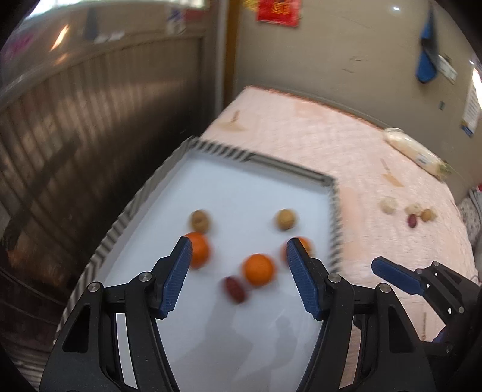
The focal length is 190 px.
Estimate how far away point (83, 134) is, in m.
0.20
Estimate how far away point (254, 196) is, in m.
0.24
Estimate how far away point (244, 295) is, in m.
0.15
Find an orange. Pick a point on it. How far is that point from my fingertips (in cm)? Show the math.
Where the fingertips would meet: at (237, 245), depth ~ 13.1 cm
Orange: at (258, 267), depth ~ 15.5 cm
Ahead = object depth - fingertip depth = 15.5 - 13.1 = 2.4 cm
Right of the fingertips ~ 1.8 cm
Down from the fingertips ~ 2.7 cm
Straight-line distance = sqrt(ahead**2 + right**2 + down**2) = sqrt(2.4**2 + 1.8**2 + 2.7**2) = 4.0 cm
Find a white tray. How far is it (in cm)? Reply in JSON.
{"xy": [256, 345], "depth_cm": 12.8}
